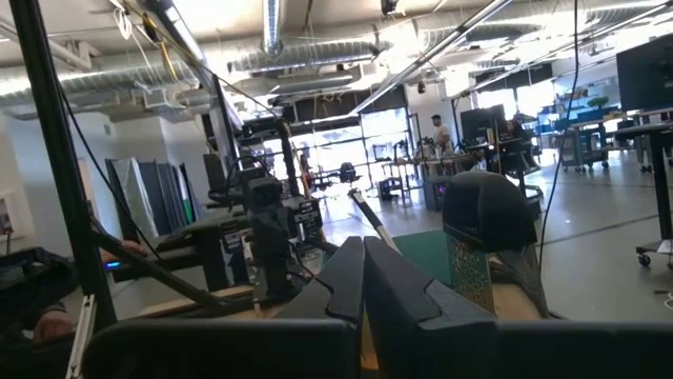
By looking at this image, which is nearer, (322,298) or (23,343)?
(322,298)

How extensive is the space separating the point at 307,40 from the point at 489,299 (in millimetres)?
4424

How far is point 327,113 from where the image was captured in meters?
5.31

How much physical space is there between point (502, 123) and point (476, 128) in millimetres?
303

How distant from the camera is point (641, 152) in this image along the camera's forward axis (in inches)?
188.43

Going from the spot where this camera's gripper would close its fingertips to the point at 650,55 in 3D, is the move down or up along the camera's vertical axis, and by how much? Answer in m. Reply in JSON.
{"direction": "up", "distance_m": 0.854}

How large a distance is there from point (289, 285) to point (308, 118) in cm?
473.1

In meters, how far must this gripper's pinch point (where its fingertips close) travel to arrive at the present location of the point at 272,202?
0.55

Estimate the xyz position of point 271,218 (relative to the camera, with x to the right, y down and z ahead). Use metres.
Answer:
(-0.117, 0.051, 0.646)

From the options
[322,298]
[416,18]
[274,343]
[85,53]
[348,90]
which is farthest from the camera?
[348,90]

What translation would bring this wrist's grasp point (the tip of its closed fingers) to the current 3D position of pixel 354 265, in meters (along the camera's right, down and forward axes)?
(-0.006, -0.001, -0.028)

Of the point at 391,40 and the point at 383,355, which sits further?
the point at 391,40

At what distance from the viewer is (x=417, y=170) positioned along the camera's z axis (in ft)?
17.18

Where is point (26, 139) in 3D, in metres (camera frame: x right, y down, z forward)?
(-3.660, -0.619, 4.028)

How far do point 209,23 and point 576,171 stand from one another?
560.5cm

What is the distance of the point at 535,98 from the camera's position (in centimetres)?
513.8

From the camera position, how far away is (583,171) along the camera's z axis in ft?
17.27

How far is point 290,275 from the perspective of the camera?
786 mm

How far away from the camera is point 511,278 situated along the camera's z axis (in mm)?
337

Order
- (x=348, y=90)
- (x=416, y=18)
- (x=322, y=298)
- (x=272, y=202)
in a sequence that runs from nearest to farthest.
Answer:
(x=322, y=298) → (x=272, y=202) → (x=416, y=18) → (x=348, y=90)

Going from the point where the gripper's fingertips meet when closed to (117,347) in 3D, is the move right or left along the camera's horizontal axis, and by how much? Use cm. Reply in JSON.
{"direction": "left", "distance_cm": 3.3}

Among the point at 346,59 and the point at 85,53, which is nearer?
the point at 85,53

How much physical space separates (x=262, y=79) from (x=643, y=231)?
469.1 cm

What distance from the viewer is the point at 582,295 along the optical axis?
2.05 m

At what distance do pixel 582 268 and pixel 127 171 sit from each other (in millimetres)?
5361

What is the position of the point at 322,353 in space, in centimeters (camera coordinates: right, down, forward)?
(-0.1, 1.7, 3.5)

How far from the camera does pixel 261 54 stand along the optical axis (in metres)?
4.21
